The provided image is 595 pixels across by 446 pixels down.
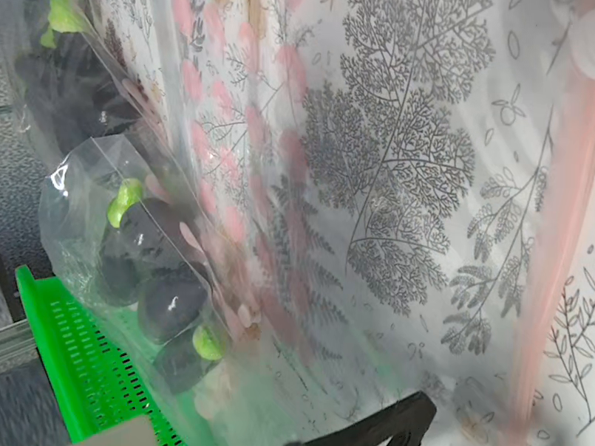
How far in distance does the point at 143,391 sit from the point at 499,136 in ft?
1.795

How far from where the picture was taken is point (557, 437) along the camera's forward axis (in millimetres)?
163

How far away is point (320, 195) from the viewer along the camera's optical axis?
0.850 ft

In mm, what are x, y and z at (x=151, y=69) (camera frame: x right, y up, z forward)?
(-102, 111, 428)

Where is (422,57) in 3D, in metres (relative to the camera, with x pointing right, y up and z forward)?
(0.043, 0.054, 0.167)

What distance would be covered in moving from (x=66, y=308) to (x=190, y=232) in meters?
0.253

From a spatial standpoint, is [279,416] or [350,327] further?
[279,416]

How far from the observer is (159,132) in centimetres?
44.6

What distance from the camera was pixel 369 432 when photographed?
213 mm

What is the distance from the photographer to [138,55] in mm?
446

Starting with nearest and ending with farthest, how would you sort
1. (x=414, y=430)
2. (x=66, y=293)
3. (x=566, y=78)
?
(x=566, y=78), (x=414, y=430), (x=66, y=293)

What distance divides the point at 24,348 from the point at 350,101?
3.075ft

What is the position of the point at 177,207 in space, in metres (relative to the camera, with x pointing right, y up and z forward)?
(-0.087, 0.014, 0.457)

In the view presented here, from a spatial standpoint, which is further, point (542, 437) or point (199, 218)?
point (199, 218)

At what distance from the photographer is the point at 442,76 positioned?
162 mm

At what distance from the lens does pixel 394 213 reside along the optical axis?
0.686 ft

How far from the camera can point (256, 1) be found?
0.258 meters

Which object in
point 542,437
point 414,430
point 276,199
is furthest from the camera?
point 276,199

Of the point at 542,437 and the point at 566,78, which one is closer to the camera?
the point at 566,78

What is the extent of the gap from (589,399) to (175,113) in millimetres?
343

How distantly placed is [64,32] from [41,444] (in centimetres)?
68.7

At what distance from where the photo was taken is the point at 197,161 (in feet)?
1.317

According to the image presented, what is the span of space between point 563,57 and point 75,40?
0.425 m
